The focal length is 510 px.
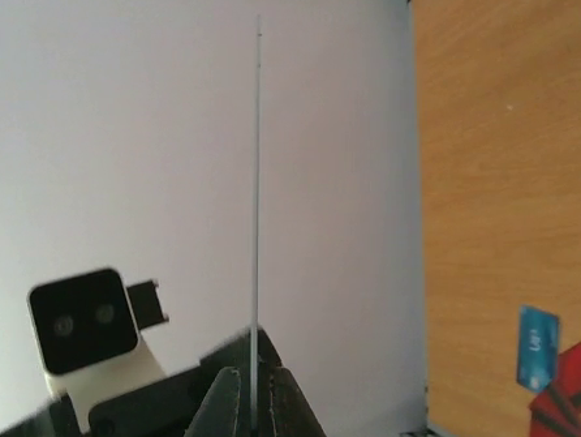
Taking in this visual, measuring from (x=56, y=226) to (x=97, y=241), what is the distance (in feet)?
0.192

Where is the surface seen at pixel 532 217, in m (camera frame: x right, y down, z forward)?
(0.249, -0.002, 0.547)

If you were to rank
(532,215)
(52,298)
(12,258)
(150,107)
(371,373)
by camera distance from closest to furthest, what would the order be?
(52,298) < (532,215) < (12,258) < (150,107) < (371,373)

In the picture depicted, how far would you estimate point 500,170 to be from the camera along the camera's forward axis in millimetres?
594

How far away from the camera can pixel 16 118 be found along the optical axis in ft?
2.225

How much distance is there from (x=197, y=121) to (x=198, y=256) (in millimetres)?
199

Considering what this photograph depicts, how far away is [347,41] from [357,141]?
16.6 centimetres

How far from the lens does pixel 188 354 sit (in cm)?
72.1

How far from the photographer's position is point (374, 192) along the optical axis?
2.685 ft

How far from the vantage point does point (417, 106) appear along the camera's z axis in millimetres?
775

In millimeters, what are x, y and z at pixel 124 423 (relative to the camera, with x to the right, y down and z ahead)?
(-66, 81, 199)

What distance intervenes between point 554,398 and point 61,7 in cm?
78.1

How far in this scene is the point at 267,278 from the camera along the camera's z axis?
762mm

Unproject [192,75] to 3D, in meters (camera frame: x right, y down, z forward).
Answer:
(-0.147, -0.215, 0.756)

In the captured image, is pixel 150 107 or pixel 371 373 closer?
pixel 150 107

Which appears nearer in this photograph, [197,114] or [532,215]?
[532,215]

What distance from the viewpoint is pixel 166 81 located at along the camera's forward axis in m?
0.744

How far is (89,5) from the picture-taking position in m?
0.720

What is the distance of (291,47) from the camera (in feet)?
2.640

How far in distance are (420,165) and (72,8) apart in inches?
21.85

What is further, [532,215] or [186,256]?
[186,256]

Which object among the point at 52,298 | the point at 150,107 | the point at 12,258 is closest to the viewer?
the point at 52,298

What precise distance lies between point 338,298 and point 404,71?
38.6 cm
